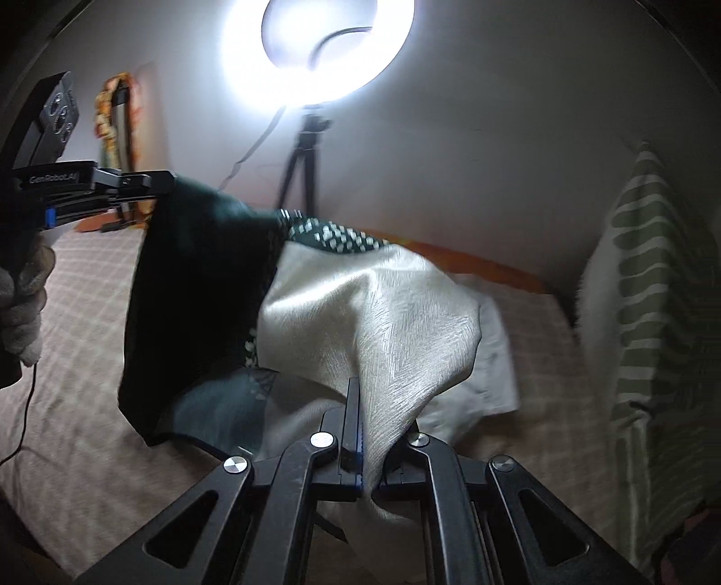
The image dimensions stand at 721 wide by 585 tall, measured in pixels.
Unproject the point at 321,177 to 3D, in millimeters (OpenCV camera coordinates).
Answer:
(-67, -229, 425)

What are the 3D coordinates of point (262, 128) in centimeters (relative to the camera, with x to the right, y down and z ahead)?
(-15.7, -29.4, 35.0)

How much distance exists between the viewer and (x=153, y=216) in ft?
0.465

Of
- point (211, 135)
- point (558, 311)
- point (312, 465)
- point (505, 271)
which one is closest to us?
point (312, 465)

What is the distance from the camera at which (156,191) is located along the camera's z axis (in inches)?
5.37

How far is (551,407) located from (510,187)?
1.159 feet

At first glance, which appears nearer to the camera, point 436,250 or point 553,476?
point 553,476

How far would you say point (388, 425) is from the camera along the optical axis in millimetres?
86

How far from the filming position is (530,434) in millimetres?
260

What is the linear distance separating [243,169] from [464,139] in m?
0.371

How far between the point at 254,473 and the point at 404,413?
2.07 inches

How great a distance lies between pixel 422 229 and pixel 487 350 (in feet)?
0.890

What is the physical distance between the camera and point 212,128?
34.5 cm

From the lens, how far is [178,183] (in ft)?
0.494

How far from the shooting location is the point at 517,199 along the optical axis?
1.316ft

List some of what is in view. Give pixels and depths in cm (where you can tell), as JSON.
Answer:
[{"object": "bed", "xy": [81, 387]}, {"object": "small garment", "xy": [370, 324], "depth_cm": 12.2}]

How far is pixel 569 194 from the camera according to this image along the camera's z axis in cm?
36.3

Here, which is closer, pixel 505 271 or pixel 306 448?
pixel 306 448
